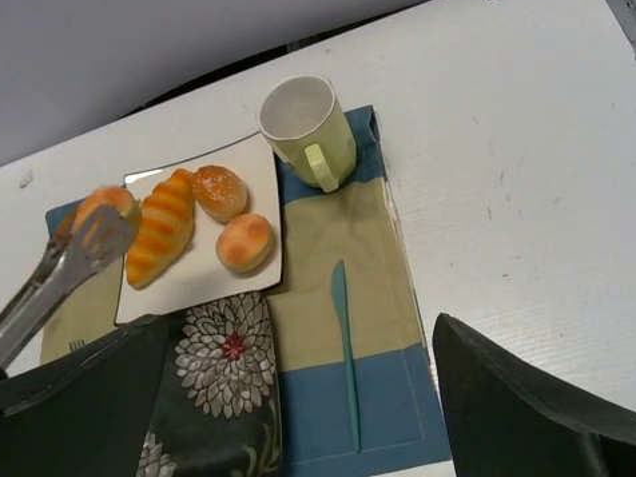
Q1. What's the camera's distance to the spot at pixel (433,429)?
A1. 44.5 cm

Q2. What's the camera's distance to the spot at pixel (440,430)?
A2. 44.2 cm

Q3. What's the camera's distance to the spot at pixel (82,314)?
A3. 64.1 cm

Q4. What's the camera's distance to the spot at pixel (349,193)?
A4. 58.2 cm

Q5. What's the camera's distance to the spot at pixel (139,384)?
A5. 12.7 cm

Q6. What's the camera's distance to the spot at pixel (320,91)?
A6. 53.6 cm

